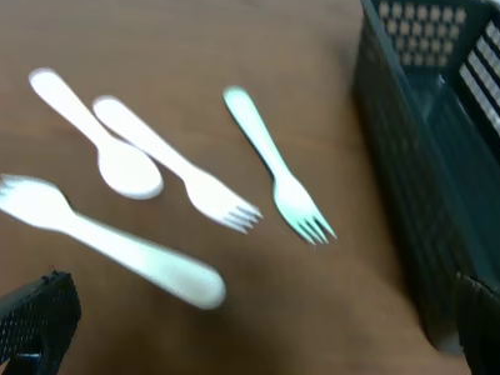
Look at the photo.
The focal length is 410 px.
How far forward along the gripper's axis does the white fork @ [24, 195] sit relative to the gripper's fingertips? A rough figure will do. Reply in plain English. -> Counting only the direction the gripper points, the white fork @ [24, 195] is ahead of the jaw tips by 146 millimetres.
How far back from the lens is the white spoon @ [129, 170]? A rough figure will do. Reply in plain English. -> The distance between the lens and the white spoon @ [129, 170] is 279 millimetres.
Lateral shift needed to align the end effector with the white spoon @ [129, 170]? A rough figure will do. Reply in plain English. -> The TCP must translate sideways to align with the white spoon @ [129, 170], by 90 millimetres to the left.
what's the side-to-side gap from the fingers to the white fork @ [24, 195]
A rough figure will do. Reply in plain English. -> Lining my fingers up with the white fork @ [24, 195] takes a sideways move of 149 millimetres to the left.
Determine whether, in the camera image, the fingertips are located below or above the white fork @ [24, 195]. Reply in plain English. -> The fingertips appear below the white fork @ [24, 195] in the camera image.
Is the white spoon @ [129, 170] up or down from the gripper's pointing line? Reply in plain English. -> For pointing at the white spoon @ [129, 170], the required vertical shift in the gripper frame is down.
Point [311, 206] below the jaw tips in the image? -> No.
